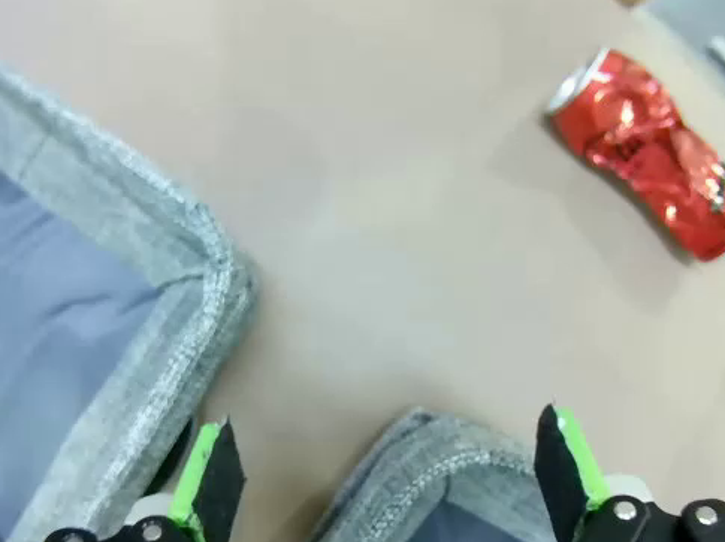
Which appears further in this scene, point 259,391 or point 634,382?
point 634,382

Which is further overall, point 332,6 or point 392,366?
point 332,6

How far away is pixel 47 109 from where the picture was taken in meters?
0.17

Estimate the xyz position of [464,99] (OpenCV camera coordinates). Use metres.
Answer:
(0.054, -0.091, 0.277)

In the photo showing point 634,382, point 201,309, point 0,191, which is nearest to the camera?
point 201,309

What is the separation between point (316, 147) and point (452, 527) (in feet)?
0.63

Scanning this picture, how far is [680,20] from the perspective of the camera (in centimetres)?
147.0

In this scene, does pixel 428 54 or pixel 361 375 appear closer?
pixel 361 375

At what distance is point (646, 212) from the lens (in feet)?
0.92

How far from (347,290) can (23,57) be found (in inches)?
8.94

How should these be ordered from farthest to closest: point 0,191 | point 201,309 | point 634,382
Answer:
point 634,382 → point 0,191 → point 201,309

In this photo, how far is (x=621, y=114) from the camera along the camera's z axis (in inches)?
9.50

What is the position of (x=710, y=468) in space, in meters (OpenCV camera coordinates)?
(0.208, 0.115, 0.263)

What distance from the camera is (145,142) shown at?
252 mm

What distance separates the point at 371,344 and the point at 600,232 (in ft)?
0.45

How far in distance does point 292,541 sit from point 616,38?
0.34 m

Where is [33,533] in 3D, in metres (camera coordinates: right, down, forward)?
(-0.157, 0.125, 0.205)

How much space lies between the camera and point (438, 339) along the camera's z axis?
0.835 feet

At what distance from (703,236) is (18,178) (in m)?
0.35

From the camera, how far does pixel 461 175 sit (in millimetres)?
269

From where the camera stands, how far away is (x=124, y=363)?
0.747ft

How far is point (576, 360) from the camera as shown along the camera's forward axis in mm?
262
